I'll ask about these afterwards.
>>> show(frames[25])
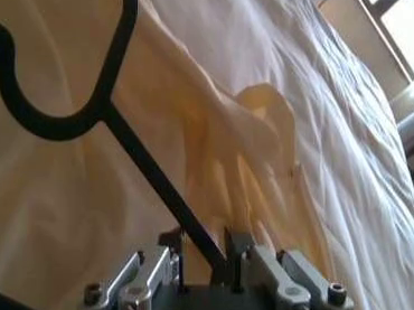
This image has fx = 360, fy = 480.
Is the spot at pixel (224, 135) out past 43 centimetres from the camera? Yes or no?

No

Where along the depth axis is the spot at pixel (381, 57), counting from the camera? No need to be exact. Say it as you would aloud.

Three hundred eighty-one centimetres

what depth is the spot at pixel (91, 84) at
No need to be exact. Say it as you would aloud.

Twenty-eight centimetres

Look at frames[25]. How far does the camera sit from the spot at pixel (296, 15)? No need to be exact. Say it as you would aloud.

Eighty-nine centimetres

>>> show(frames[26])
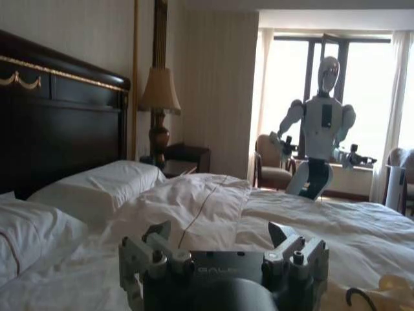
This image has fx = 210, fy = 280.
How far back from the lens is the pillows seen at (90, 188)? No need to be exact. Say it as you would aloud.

One hundred eight centimetres

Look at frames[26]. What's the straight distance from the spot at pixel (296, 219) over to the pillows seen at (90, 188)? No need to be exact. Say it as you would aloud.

One hundred nine centimetres

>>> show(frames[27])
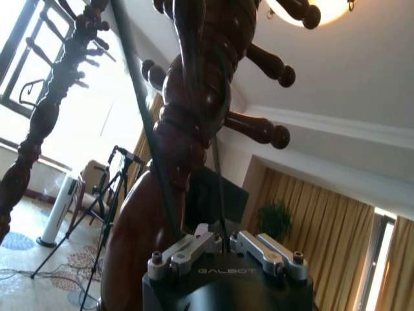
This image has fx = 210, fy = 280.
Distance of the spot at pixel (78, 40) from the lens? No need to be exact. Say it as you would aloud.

Ninety-one centimetres

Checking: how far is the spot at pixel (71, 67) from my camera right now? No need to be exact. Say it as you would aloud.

Ninety-one centimetres

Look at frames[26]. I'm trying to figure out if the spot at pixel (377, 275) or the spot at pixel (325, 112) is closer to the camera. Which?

The spot at pixel (377, 275)

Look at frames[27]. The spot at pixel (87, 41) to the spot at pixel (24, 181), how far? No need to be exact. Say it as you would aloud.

Fifty centimetres

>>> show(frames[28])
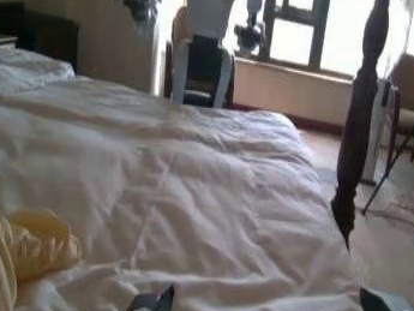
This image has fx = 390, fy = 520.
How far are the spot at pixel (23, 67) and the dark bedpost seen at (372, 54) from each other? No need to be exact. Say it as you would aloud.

One hundred thirty-one centimetres

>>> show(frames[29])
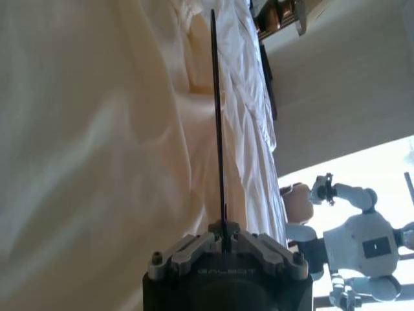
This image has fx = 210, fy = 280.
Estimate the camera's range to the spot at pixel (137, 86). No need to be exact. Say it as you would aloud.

Twenty-one centimetres

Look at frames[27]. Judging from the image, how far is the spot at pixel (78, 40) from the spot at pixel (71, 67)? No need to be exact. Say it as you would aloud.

Nine centimetres

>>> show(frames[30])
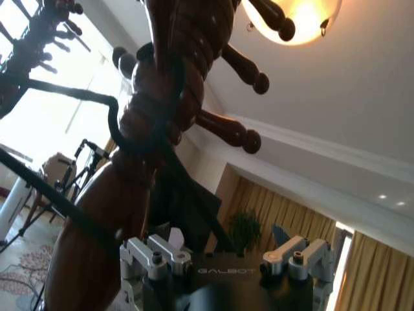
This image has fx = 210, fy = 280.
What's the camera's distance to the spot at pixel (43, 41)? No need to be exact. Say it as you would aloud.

Eighty-four centimetres

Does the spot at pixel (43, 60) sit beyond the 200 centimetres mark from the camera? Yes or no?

No

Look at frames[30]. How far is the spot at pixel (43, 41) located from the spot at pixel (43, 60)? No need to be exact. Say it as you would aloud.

Six centimetres

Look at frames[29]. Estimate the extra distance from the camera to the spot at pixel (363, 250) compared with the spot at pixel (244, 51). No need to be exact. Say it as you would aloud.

Fifty-four centimetres

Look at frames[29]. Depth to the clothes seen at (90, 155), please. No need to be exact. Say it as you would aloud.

Sixteen centimetres

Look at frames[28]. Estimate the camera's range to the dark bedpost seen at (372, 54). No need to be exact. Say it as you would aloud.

One hundred twenty-two centimetres

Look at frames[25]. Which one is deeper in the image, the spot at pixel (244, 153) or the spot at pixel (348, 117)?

The spot at pixel (348, 117)

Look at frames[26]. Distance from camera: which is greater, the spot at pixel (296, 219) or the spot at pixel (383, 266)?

The spot at pixel (296, 219)

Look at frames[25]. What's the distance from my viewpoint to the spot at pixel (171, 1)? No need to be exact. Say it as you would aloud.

Forty-three centimetres

